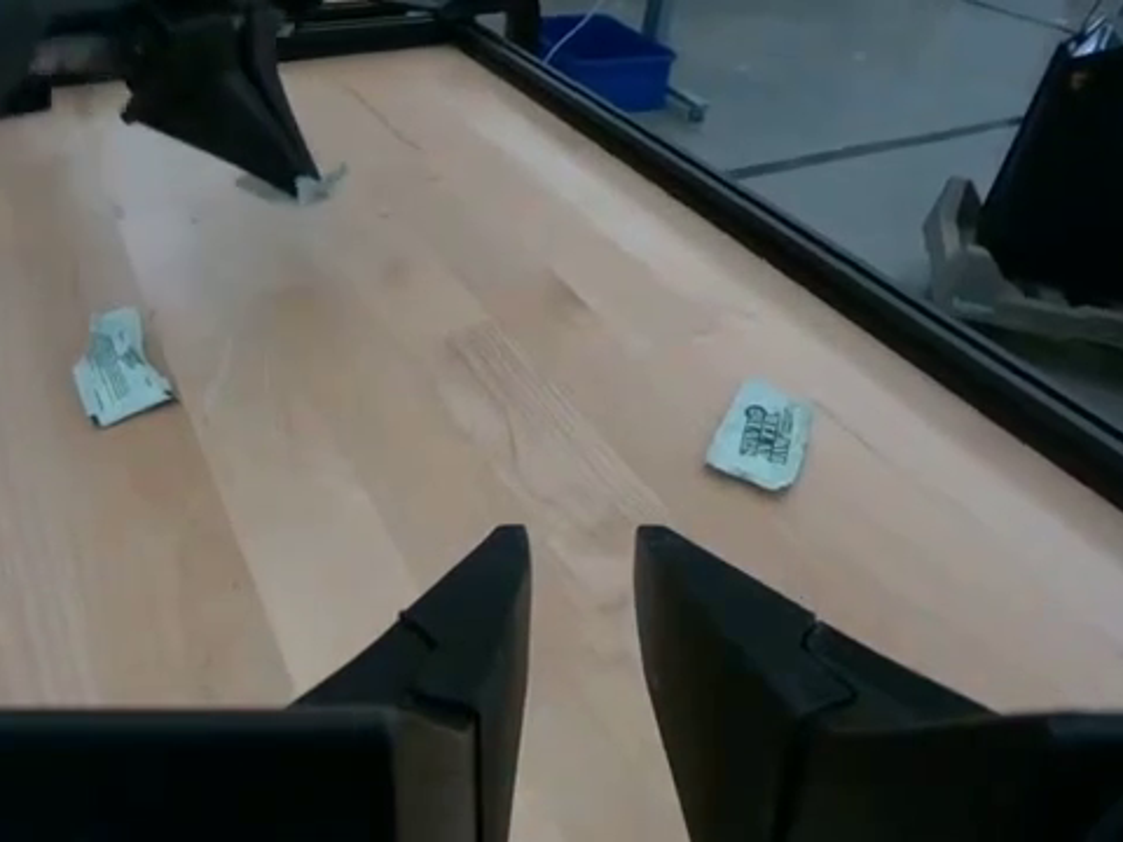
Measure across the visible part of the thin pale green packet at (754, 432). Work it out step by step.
Real size ≈ 3.3 cm
Endpoints: (726, 418), (803, 457)
Apparent size = √((803 - 726)² + (457 - 418)²) = 86 px
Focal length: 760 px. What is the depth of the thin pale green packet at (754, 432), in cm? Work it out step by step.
Distance from the camera = focal length · real size / apparent size = 760 · 3.3 / 86 = 29.2 cm
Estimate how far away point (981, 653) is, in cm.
23.8
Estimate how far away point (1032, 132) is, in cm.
158.8
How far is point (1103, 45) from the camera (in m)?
1.442
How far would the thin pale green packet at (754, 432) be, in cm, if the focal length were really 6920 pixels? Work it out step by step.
Distance from the camera = focal length · real size / apparent size = 6920 · 3.3 / 86 = 265.5 cm
